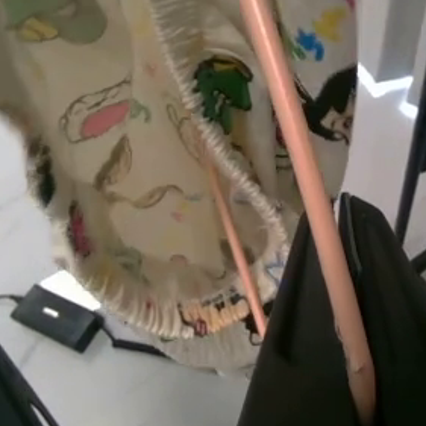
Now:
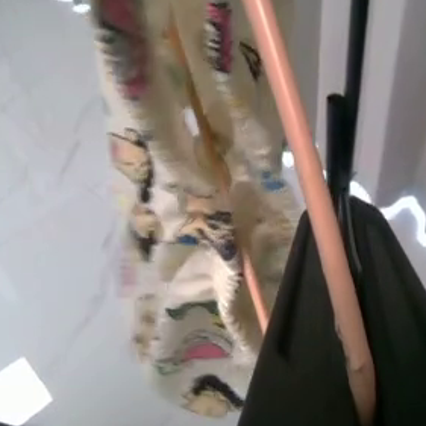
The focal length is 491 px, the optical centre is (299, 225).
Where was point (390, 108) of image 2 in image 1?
out of view
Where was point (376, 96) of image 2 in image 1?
out of view
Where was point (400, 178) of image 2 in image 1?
out of view
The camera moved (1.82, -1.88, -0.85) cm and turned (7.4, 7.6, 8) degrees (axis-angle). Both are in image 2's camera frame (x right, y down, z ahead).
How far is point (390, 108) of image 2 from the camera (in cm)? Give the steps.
In image 1: out of view, so can't triangulate
Depth by eye ~ 122.0 cm
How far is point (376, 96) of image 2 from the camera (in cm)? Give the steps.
In image 1: out of view, so can't triangulate
Depth by eye ~ 124.5 cm
